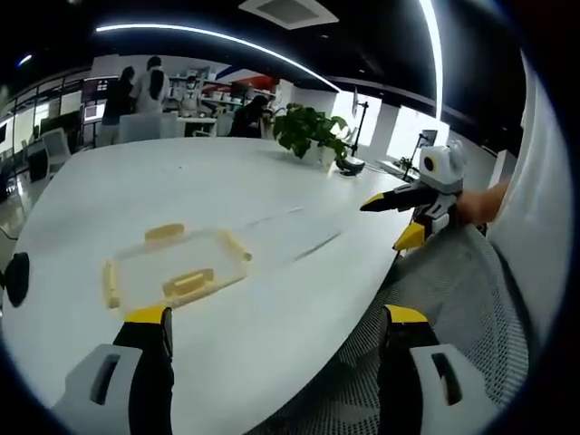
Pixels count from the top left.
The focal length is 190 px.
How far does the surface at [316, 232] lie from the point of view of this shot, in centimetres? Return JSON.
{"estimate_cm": 36.9}

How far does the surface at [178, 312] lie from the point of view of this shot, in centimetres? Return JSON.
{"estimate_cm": 16.7}

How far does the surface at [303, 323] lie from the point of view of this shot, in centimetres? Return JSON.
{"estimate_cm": 19.6}

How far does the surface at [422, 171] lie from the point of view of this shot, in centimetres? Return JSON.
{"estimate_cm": 26.0}

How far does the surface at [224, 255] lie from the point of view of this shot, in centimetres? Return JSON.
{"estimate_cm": 26.0}

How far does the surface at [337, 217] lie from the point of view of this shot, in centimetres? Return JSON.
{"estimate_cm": 44.6}

